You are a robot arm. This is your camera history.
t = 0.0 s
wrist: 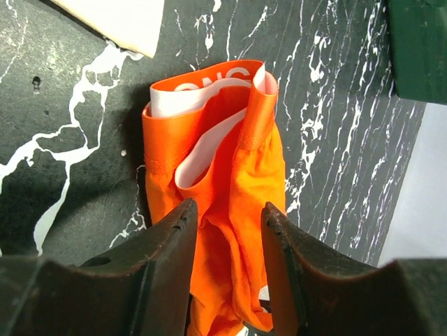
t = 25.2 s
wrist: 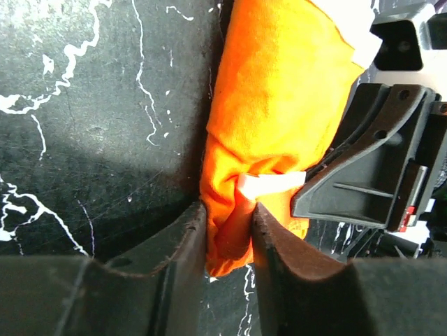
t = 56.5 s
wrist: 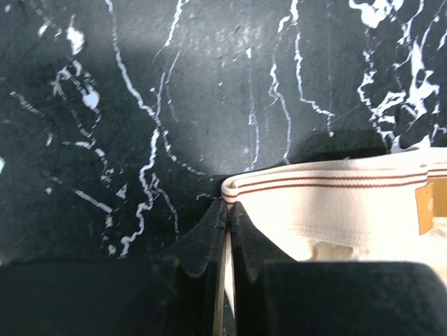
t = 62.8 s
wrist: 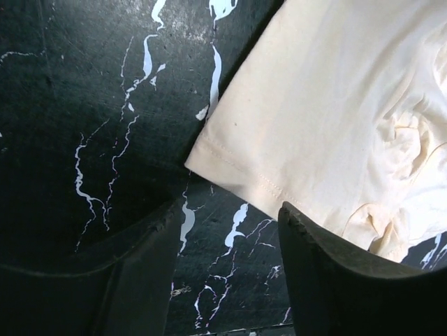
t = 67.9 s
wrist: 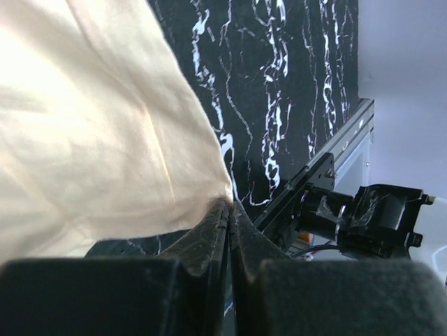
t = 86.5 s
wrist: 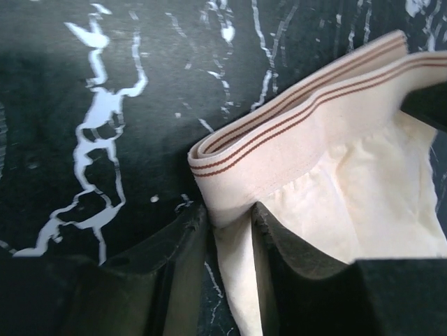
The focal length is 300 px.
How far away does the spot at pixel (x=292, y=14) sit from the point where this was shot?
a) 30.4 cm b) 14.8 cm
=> b
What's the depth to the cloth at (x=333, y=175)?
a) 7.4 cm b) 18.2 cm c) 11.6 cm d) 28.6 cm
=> b
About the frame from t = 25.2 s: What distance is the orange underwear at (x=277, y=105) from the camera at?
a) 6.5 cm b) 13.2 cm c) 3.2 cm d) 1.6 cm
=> b
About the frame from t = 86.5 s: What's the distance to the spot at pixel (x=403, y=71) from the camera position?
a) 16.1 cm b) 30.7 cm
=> a
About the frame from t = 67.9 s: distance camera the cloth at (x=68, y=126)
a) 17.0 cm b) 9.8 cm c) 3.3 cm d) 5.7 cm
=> a
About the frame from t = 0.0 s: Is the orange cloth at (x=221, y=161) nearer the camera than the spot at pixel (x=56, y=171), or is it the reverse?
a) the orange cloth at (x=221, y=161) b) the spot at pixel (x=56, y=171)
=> b
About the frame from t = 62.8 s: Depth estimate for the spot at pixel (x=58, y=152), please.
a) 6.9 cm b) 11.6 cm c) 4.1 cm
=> b
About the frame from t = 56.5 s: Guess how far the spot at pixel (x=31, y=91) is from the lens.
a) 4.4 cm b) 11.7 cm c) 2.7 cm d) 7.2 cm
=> b
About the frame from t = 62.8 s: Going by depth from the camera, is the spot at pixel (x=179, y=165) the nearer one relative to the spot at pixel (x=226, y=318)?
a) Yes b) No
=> a
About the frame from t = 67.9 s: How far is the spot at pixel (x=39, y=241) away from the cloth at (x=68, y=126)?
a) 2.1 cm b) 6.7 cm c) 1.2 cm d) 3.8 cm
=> b
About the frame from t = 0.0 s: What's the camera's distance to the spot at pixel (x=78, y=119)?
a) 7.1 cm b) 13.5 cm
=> b
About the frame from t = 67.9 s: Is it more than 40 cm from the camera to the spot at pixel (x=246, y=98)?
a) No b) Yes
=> a
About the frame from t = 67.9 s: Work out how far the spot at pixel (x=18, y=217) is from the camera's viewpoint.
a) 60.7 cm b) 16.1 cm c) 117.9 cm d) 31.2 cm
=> b
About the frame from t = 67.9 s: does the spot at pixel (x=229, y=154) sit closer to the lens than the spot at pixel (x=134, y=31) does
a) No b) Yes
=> a
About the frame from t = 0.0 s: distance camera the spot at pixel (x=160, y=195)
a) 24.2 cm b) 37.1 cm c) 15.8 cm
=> c
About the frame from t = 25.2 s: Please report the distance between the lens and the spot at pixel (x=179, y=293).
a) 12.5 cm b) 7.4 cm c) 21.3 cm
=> b
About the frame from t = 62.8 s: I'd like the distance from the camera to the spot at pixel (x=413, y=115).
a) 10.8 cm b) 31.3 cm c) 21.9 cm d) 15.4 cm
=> c
